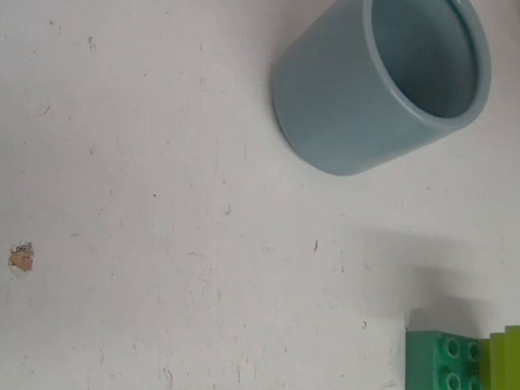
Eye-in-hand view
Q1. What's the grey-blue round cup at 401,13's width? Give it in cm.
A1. 7.0 cm

